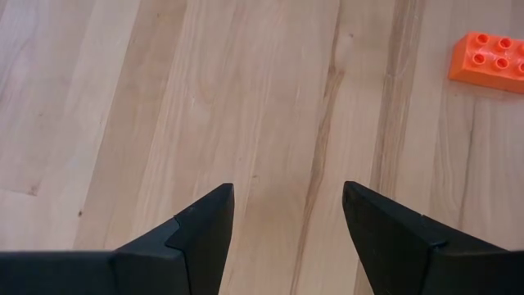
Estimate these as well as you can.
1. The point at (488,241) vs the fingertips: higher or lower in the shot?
lower
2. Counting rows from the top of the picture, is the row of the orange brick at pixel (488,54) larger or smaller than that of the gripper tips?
smaller
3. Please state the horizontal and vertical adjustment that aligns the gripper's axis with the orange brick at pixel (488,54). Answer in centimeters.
right by 15.8 / up by 5.6
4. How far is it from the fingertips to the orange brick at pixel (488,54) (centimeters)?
20.2
